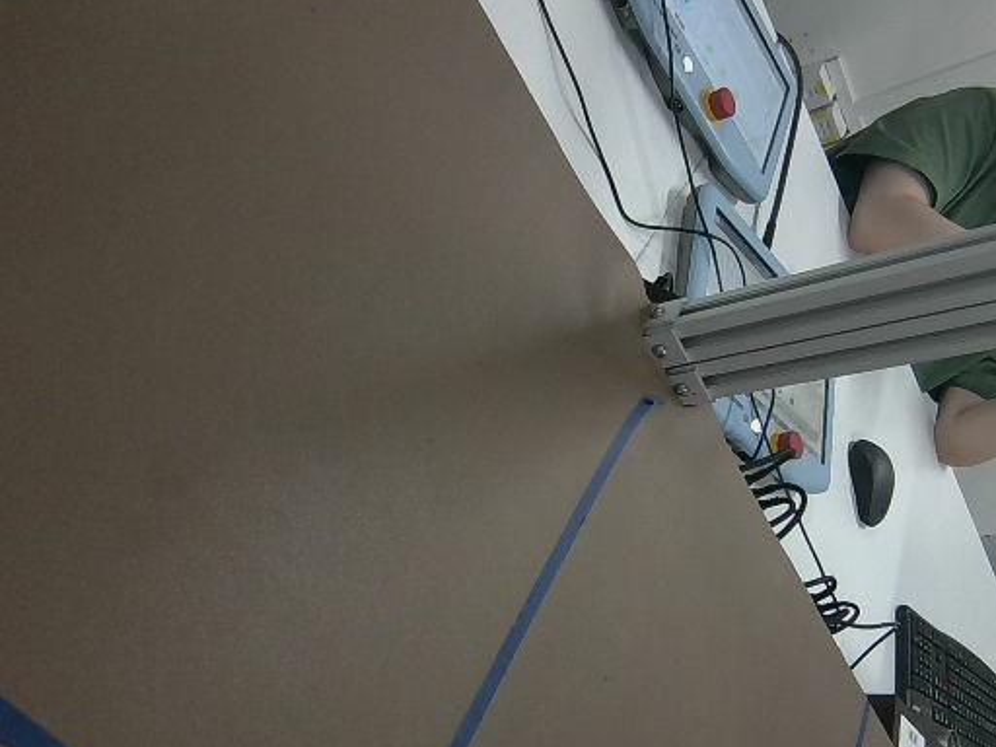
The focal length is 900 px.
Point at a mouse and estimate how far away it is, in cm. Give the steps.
Position in the image: (870, 467)
Edges: (871, 442), (871, 526)
Span in the image = 526 - 442 = 84 px
Actual span ≈ 10.4 cm
Distance = focal length * actual span / span in the image = 900 * 10.4 / 84 = 111.4 cm
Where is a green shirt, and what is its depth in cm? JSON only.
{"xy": [969, 139], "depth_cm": 126.0}
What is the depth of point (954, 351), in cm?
50.2
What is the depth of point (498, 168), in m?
0.490
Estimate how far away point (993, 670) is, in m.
1.514
